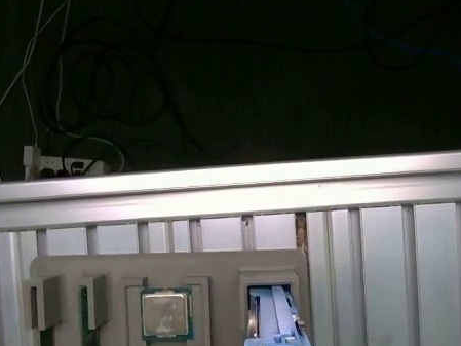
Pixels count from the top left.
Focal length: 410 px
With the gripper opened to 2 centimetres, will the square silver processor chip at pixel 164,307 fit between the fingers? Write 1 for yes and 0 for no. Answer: 0
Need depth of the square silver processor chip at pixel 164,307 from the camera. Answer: 28.9 centimetres
